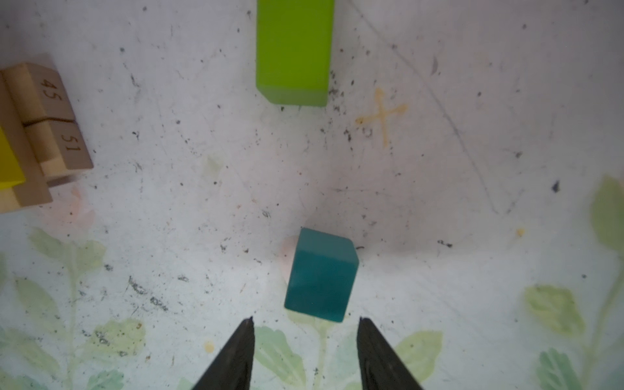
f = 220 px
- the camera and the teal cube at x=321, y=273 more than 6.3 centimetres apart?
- Yep.
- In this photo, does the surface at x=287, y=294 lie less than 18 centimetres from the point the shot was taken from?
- Yep.
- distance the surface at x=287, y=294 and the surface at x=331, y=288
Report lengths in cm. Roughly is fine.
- About 2 centimetres.
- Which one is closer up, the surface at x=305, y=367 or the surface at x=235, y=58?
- The surface at x=235, y=58.
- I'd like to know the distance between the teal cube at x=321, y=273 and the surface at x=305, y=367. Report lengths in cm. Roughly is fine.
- About 9 centimetres.
